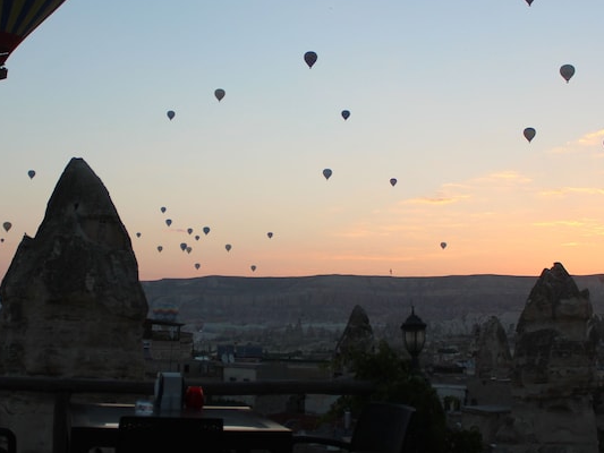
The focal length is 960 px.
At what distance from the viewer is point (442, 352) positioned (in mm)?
65146

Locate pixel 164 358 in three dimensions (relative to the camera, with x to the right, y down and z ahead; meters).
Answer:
(-7.27, 6.99, 50.79)

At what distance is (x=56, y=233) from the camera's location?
69.7 ft

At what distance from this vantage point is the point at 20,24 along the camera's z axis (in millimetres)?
10264

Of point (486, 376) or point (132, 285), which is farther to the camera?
point (486, 376)

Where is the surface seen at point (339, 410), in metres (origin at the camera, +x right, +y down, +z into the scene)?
(0.18, 0.90, 4.73)

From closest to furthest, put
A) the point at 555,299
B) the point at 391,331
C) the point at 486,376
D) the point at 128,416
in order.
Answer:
the point at 128,416 < the point at 555,299 < the point at 486,376 < the point at 391,331

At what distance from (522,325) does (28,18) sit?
7.07 metres

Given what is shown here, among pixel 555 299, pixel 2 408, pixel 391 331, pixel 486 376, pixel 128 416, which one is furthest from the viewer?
pixel 391 331

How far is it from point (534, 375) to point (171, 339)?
157ft

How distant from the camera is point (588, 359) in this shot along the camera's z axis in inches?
477

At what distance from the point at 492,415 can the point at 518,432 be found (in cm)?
949

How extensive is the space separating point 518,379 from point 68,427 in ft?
29.7

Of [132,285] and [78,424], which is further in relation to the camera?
[132,285]

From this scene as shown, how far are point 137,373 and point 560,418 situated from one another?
11.7 m

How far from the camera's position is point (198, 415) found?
12.4 feet

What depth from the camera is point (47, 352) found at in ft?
68.0

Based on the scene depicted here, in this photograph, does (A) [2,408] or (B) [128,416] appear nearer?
(B) [128,416]

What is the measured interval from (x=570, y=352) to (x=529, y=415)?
938 mm

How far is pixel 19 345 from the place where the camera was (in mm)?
20870

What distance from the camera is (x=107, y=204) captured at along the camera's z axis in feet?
85.1

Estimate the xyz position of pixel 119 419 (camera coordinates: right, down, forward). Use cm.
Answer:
(-64, 67, 333)

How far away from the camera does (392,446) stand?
13.0ft
